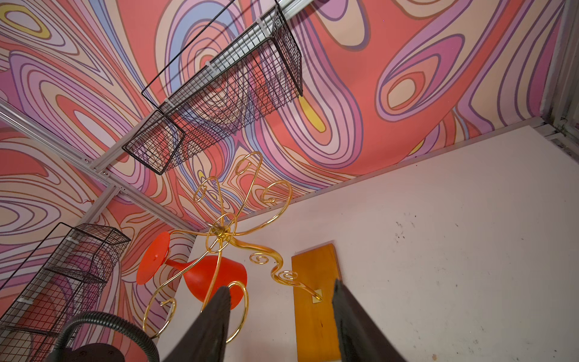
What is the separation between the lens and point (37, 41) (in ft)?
1.552

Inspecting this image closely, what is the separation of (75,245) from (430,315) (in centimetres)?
92.6

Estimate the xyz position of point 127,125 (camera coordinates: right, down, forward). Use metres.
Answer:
(-0.456, -0.156, 0.613)

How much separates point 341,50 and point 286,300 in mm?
558

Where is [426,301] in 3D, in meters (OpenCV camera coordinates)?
(0.271, 0.205, 0.366)

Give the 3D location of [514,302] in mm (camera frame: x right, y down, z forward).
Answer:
(364, 174, 309)

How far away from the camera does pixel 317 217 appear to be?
61.7 centimetres

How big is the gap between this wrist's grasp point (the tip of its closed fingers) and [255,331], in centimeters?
52.3

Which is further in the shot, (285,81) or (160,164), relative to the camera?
(160,164)

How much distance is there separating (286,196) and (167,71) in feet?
1.636

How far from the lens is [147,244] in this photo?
0.811 m

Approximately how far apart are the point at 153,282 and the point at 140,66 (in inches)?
28.06

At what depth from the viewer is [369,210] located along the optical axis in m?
0.533

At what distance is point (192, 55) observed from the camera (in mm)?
464

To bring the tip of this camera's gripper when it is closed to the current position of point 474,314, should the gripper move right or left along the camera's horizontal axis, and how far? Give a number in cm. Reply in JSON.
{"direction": "right", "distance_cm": 31.9}

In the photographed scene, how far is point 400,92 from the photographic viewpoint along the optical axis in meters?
0.461

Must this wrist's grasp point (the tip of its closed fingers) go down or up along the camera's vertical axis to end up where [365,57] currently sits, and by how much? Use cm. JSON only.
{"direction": "up", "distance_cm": 29.3}

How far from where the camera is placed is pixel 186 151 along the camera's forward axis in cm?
65.0

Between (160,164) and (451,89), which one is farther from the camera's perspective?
(160,164)

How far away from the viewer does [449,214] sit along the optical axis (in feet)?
1.394

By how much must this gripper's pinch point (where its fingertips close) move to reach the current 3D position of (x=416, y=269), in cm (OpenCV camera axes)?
(27.8, 11.6, 30.7)

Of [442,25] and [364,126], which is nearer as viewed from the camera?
[442,25]

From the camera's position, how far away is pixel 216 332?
0.073 meters

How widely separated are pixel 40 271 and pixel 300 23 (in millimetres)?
869

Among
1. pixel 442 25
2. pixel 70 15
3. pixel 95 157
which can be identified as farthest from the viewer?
pixel 95 157

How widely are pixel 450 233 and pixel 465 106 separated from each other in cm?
27.6

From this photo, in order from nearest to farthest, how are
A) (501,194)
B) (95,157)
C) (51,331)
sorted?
(501,194)
(51,331)
(95,157)
